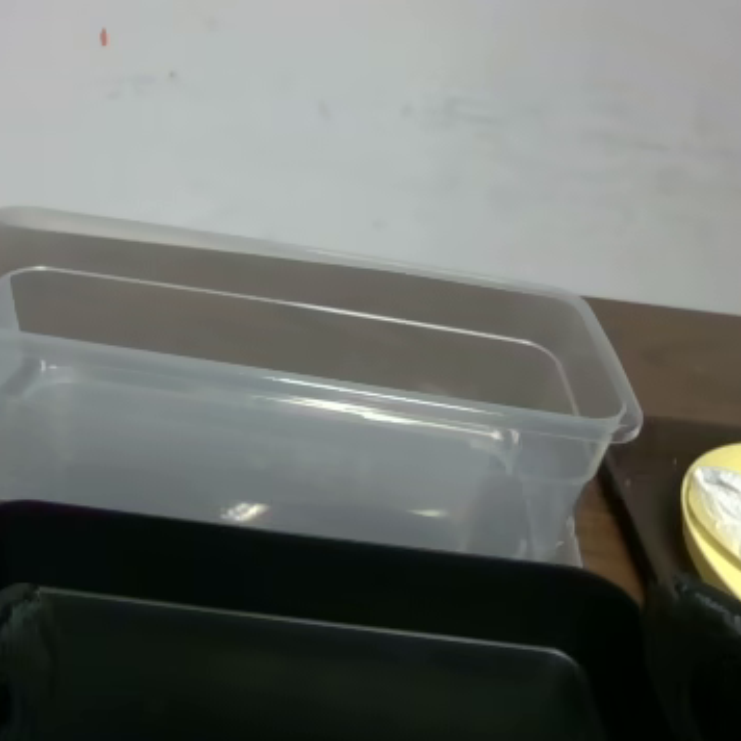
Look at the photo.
Q1. Forward distance along the gripper's pointing direction, fingertips to the tub seen at [257, 396]?
A1. 15.9 cm.

Q2. In this wrist-cam shot, is the tub seen at [257, 396] right of the fingers? Answer yes or no.
A2. No.

